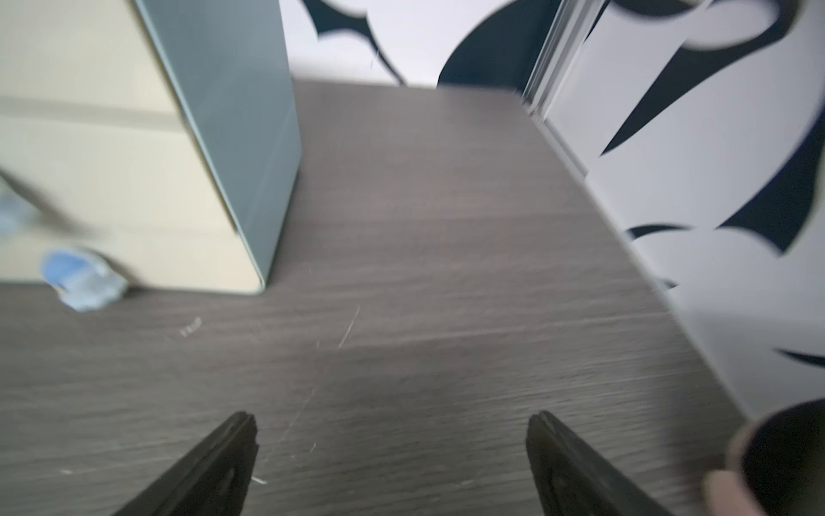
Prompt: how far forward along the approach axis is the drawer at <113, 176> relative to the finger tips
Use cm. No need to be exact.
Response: 6

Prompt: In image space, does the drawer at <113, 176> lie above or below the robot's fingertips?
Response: above

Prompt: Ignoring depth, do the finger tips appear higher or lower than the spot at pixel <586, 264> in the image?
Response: lower

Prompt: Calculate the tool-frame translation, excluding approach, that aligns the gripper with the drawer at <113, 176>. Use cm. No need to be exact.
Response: 12 left, 6 up

